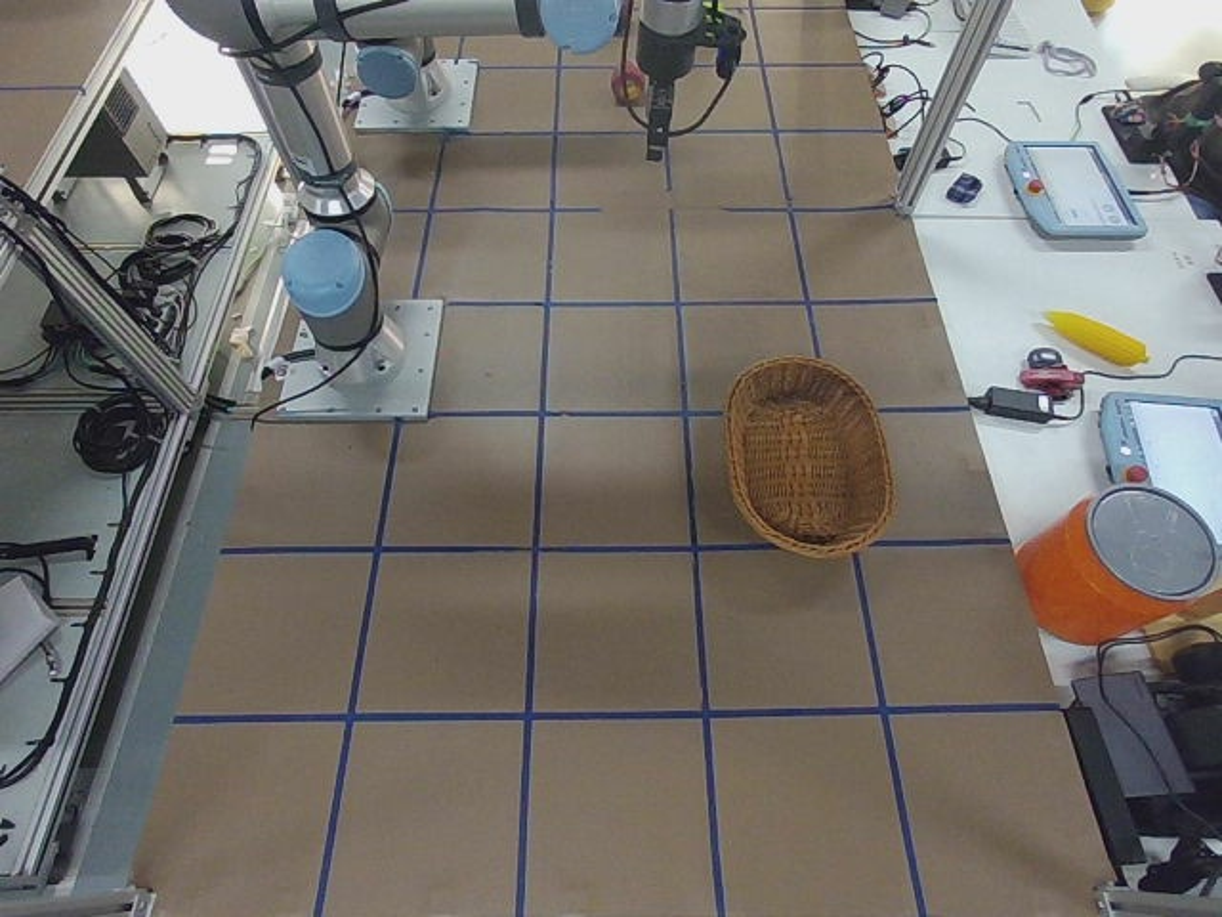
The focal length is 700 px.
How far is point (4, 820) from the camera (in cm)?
146.5
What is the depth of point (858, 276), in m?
1.332
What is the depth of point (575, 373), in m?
1.228
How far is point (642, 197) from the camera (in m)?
1.444
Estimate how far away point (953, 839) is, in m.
0.869
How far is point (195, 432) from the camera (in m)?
2.005
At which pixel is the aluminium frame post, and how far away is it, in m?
(978, 44), 1.100 m
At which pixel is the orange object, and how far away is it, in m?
(1119, 562), 0.911 m
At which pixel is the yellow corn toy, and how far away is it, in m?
(1089, 337), 1.308 m
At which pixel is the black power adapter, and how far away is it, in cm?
(999, 398), 126.2 cm
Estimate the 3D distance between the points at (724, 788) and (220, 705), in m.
0.686
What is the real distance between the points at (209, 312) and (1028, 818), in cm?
234.7
